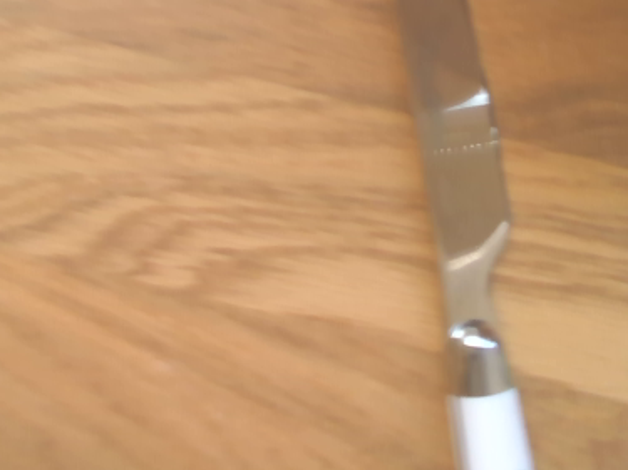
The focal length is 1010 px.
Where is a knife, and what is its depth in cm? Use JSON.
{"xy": [447, 82], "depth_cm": 22.7}
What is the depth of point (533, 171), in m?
0.226
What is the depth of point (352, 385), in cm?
22.4
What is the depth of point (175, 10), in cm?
22.7
